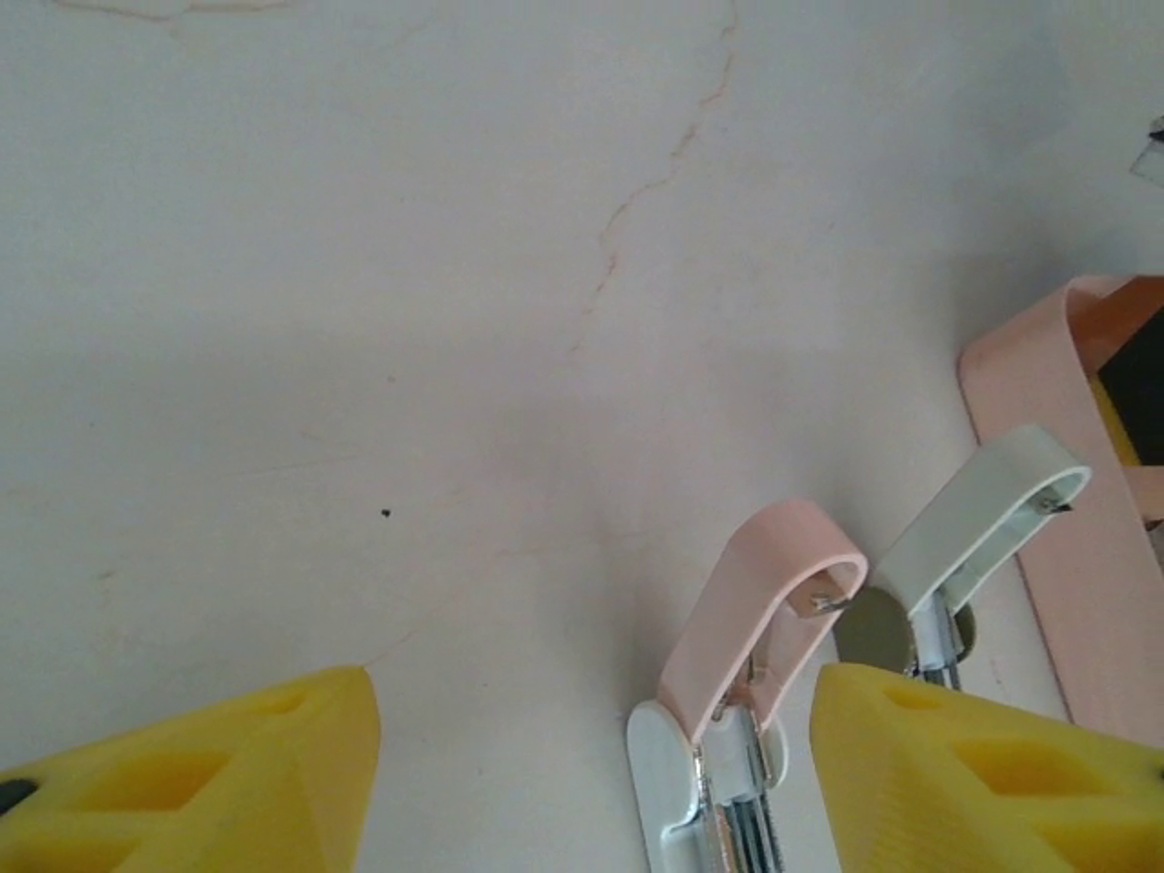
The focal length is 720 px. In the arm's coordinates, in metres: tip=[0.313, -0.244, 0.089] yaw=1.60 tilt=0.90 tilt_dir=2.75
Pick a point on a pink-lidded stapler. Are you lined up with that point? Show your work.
Pink-lidded stapler: at (704, 744)
Spot straight below the gripper: (445, 700)
Error right in the image ~ 0.052 m
Error up in the image ~ -0.011 m
Image right, in the arm's axes = (cos(yaw), sin(yaw)) = (cos(1.60), sin(1.60)) = (-0.029, 1.000)
Image up, in the arm's axes = (-sin(yaw), cos(yaw)) = (-1.000, -0.029)
Move = error right * image right + error up * image up = 0.052 * (-0.029, 1.000) + (-0.011) * (-1.000, -0.029) = (0.009, 0.052) m
New position = tip + move = (0.313, -0.244) + (0.009, 0.052) = (0.322, -0.192) m
Length of the move = sqrt(0.009**2 + 0.052**2) = 0.053 m
Lined up (within 0.02 m)? 0.053 >= 0.02, so no
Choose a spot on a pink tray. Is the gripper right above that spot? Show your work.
Pink tray: at (1093, 573)
Spot straight below the gripper: (445, 700)
Error right in the image ~ 0.192 m
Error up in the image ~ 0.033 m
Image right, in the arm's axes = (cos(yaw), sin(yaw)) = (cos(1.60), sin(1.60)) = (-0.029, 1.000)
Image up, in the arm's axes = (-sin(yaw), cos(yaw)) = (-1.000, -0.029)
Move = error right * image right + error up * image up = 0.192 * (-0.029, 1.000) + 0.033 * (-1.000, -0.029) = (-0.039, 0.191) m
New position = tip + move = (0.313, -0.244) + (-0.039, 0.191) = (0.274, -0.053) m
Length of the move = sqrt((-0.039)**2 + 0.191**2) = 0.195 m
Lined up (within 0.02 m)? 0.195 >= 0.02, so no
